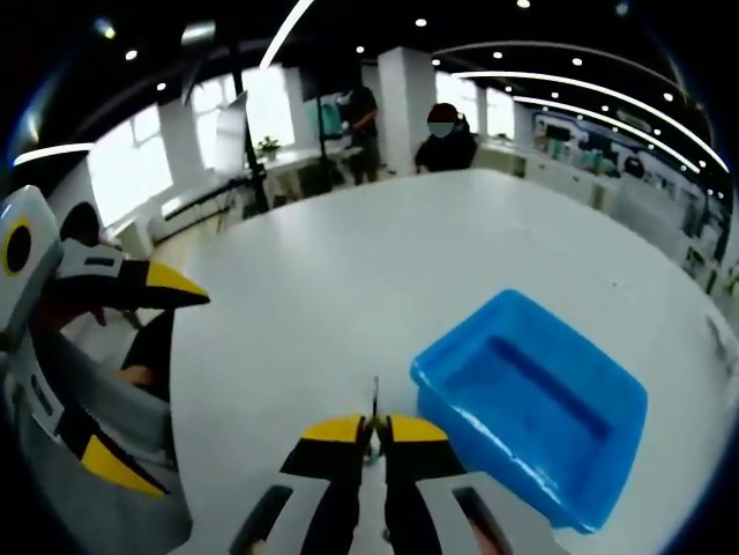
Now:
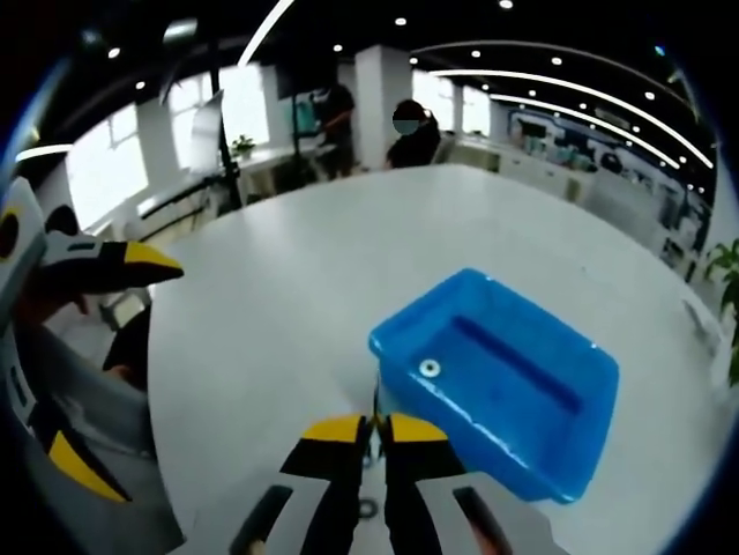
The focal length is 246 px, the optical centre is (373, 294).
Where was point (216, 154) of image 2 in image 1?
[241, 156]
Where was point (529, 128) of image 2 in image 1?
[553, 131]
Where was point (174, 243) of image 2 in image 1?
[200, 245]
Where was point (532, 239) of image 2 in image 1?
[565, 252]
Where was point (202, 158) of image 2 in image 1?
[227, 160]
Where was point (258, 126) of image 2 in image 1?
[283, 128]
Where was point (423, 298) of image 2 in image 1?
[464, 323]
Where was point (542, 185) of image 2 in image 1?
[568, 192]
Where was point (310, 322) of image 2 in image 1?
[342, 338]
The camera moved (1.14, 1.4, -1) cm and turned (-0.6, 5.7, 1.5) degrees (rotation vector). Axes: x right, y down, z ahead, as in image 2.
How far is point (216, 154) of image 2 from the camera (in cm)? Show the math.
Same point in image 1: (241, 156)
Lens distortion: too large to triangulate
Depth ≈ 46.5 cm
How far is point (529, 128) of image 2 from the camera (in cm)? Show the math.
Same point in image 1: (553, 131)
Lens distortion: too large to triangulate
Depth ≈ 290.6 cm
